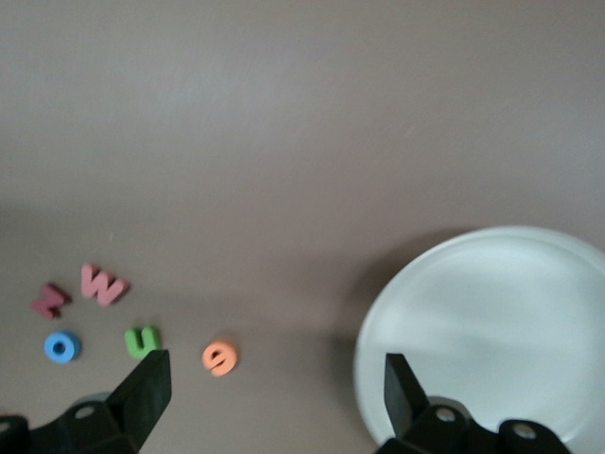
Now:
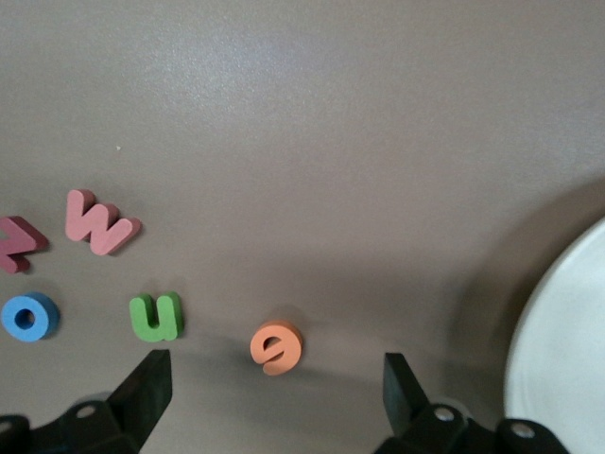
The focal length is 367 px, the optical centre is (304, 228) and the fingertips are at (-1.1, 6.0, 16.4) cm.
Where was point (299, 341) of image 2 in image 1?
[235, 352]
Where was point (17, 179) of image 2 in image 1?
[49, 259]
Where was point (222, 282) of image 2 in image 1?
[183, 316]
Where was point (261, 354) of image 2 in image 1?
[209, 362]
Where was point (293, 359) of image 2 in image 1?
[231, 365]
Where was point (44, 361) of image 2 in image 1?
[72, 376]
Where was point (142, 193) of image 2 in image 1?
[128, 263]
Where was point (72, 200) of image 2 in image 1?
[84, 271]
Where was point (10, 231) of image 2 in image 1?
[47, 292]
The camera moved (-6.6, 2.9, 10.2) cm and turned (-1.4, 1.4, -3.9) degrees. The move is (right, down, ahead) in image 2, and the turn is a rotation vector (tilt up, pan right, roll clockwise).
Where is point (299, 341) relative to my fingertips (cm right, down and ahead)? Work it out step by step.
In image 1: (235, 352)
Lens distortion: small
With the camera's turn undone = (235, 352) rotated by (1.4, -1.4, 3.9) degrees = (218, 337)
Shift in x = 218 - 299 = -81 px
Pixels from centre = 218 - 304 = -86 px
Depth = (focal length * move right - pixels from centre * move ahead) / shift = (367 * (-6.6) - (-86) * 10.2) / (-81) = (-2422.2 - (-877.2)) / (-81) = -1545 / (-81) = 19.1 cm
Right of the camera = (x - centre x) * depth / focal length = (299 - 304) * 19.1 / 367 = -0.3 cm
Down from the camera = (y - centre y) * depth / focal length = (341 - 228) * 19.1 / 367 = 5.9 cm
Offset = (right, down, depth) - fingertips = (-0.3, 5.9, 19.1) - (-1.1, 6.0, 16.4) = (0.8, -0.1, 2.7) cm
Would the fingertips close on that exact spot? no
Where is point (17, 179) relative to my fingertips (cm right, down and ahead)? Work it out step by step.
In image 1: (49, 259)
Lens distortion: small
With the camera's turn undone = (49, 259) rotated by (1.4, -1.4, 3.9) degrees = (35, 232)
Shift in y = 232 - 179 = 53 px
Pixels from centre = 232 - 228 = 4 px
Depth = (focal length * move down - pixels from centre * move ahead) / shift = (367 * 2.9 - 4 * 10.2) / 53 = (1064.3 - 40.8) / 53 = 1023.5 / 53 = 19.3 cm
Right of the camera: about -15.3 cm
Down from the camera: about -2.6 cm
Offset = (right, down, depth) - fingertips = (-15.3, -2.6, 19.3) - (-1.1, 6.0, 16.4) = (-14.2, -8.6, 2.9) cm
Would the fingertips close on that exact spot? no
